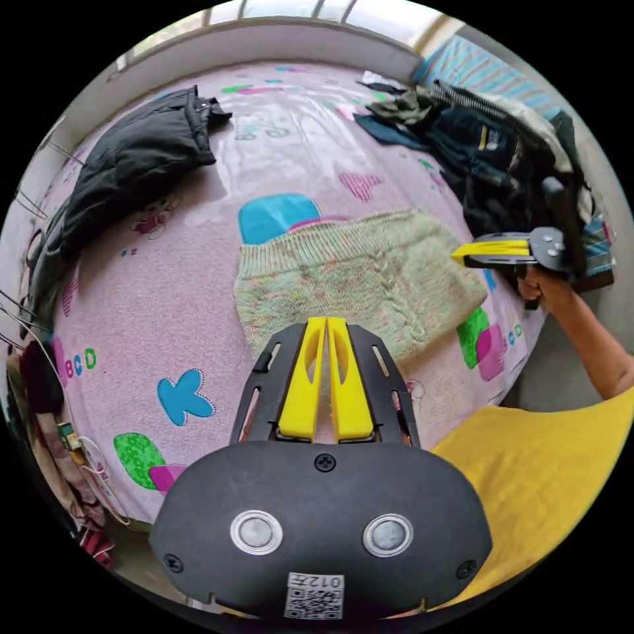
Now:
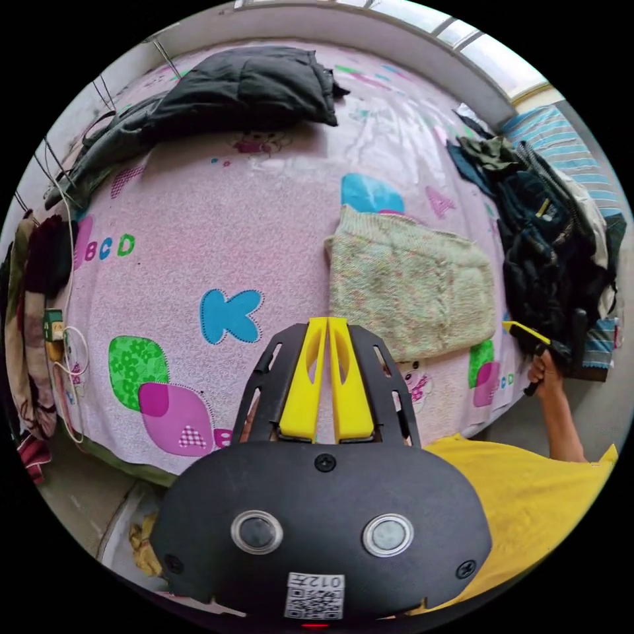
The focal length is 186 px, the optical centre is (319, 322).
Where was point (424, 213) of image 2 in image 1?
[344, 205]
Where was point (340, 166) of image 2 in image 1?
[234, 201]
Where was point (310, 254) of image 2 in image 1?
[227, 313]
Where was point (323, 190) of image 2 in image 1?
[222, 238]
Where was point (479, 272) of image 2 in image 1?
[433, 240]
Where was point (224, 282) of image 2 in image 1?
[167, 370]
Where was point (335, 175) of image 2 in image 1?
[231, 214]
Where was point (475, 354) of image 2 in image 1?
[465, 330]
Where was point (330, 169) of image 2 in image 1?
[224, 210]
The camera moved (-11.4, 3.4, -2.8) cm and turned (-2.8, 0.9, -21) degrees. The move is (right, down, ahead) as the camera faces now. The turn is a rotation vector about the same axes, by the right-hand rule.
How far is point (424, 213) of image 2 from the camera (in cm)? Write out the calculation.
Same point in image 1: (344, 205)
Lens distortion: too large to triangulate
Depth ≈ 34.7 cm
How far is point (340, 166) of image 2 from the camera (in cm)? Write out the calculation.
Same point in image 1: (234, 201)
Lens distortion: too large to triangulate
Depth ≈ 30.0 cm
